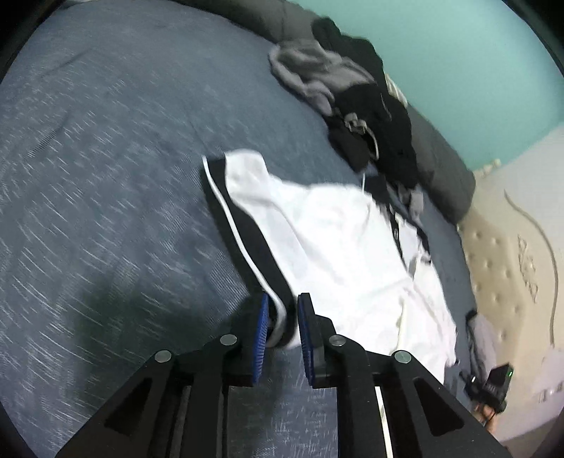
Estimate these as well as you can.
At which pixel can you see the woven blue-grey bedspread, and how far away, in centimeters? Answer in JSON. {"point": [106, 211], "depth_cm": 9.8}
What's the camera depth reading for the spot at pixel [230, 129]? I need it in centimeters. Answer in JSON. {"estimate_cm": 19.9}
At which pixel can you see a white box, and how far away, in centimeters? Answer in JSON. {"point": null, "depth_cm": null}
